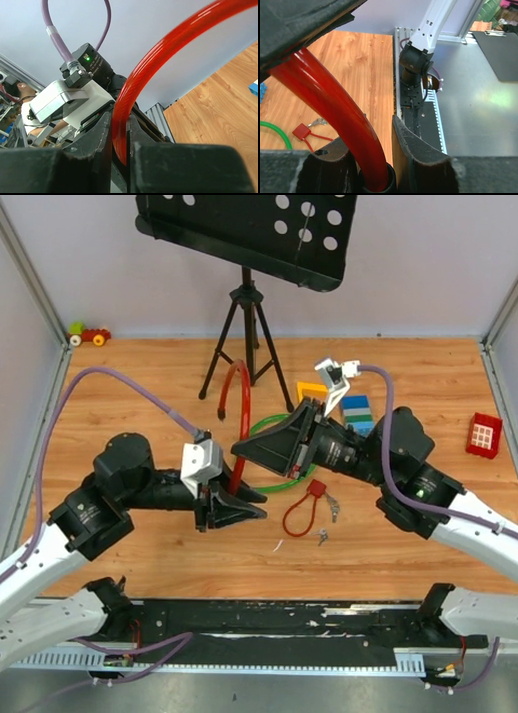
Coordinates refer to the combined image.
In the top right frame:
I want to know how far the padlock at [302, 131] is from the camera. (Unit: cm) No need to be exact. Answer in a sentence.
It's 42 cm away.

I want to know how far the dark plug at [392, 177] is from the camera. (Unit: cm) No need to be exact. Answer in a sentence.
It's 9 cm away.

I want to know how far pixel [400, 94] is from the camera. (Unit: cm) No need to be exact. Answer in a sentence.
It's 54 cm away.

I want to know how far pixel [504, 77] is from the camera. (Unit: cm) No need to be exact. Answer in a sentence.
It's 66 cm away.

I want to know how far pixel [452, 71] is from the camera. (Unit: cm) No need to be exact. Answer in a sentence.
It's 64 cm away.

I want to know how far pixel [333, 50] is from the camera. (Unit: cm) No need to be exact. Answer in a sentence.
It's 63 cm away.

